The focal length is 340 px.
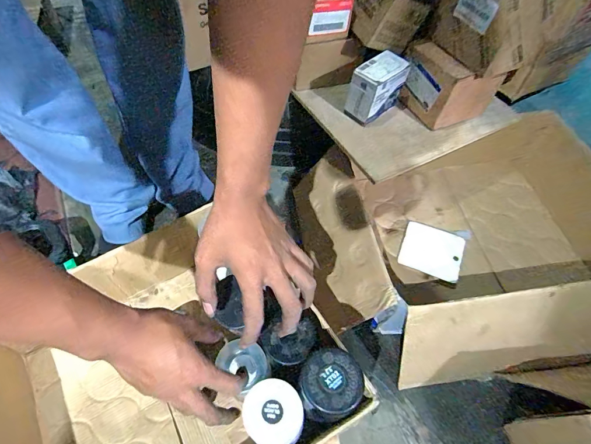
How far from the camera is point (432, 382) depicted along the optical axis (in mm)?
551

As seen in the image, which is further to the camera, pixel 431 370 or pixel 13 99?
pixel 431 370

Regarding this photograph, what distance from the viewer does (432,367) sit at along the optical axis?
53.4 centimetres

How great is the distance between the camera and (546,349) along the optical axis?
536 millimetres

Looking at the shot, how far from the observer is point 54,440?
461mm

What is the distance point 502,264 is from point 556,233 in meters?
0.164

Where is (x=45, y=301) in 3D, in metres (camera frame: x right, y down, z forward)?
(-0.183, 0.058, 0.237)

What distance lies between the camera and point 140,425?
48.1cm

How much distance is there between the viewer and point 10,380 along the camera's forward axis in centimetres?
45.2

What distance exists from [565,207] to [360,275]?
47.6cm

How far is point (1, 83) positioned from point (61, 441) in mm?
479

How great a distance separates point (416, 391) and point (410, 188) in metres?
0.408

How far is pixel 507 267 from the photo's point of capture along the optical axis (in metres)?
0.662

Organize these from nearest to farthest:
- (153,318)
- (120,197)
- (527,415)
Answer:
(153,318) → (527,415) → (120,197)

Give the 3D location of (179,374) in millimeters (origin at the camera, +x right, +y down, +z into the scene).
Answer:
(-115, 150, 331)

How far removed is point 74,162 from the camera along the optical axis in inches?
19.50

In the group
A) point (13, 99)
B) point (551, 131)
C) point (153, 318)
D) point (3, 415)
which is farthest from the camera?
point (551, 131)

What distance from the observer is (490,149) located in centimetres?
84.5

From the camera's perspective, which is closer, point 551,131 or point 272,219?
point 272,219

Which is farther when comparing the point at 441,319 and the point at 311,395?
the point at 441,319

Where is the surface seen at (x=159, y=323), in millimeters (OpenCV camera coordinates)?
(-134, 100, 327)

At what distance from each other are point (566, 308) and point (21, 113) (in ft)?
2.473

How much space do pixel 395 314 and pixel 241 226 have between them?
0.949ft
